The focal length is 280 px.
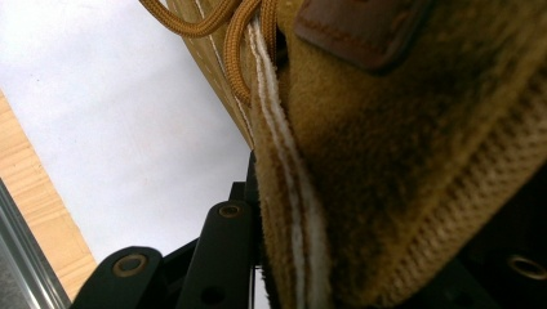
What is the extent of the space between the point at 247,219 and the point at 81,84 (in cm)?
16.6

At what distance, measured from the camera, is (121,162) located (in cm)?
18.5

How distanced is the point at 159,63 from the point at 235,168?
0.271 ft

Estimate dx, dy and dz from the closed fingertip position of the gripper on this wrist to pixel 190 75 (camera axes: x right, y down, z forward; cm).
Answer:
(-6.3, -5.8, 6.5)

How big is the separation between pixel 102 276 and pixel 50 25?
188mm

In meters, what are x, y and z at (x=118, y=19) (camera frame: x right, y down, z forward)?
(-0.098, -0.085, 0.176)

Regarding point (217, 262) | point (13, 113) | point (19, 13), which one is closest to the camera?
point (217, 262)

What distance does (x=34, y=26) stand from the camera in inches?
6.97

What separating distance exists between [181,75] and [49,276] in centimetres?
18.8

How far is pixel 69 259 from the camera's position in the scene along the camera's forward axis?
209 mm

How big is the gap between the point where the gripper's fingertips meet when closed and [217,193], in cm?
8.8

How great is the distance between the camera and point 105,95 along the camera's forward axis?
18.1 centimetres

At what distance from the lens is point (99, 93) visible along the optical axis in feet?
0.593

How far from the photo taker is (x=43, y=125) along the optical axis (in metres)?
0.183

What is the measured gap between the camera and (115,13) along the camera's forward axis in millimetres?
175

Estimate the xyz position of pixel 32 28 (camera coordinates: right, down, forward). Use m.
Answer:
(-0.153, -0.080, 0.177)

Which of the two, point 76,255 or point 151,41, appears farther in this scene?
point 76,255

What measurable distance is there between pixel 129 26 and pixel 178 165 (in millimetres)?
93

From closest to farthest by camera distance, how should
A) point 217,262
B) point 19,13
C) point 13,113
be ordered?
point 217,262
point 19,13
point 13,113

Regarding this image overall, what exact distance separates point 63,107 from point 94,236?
8.9 centimetres

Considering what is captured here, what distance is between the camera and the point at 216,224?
7.9 cm

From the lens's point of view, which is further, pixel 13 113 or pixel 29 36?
pixel 13 113

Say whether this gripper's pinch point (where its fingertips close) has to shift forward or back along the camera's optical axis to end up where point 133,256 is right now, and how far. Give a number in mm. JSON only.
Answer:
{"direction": "back", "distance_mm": 42}

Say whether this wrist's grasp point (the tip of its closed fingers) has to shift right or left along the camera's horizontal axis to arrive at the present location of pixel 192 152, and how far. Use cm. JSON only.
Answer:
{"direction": "left", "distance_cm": 6.3}

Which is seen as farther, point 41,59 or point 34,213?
point 34,213

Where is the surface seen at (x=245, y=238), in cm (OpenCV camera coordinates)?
(-0.7, 2.2, 7.4)

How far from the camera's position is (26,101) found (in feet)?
0.596
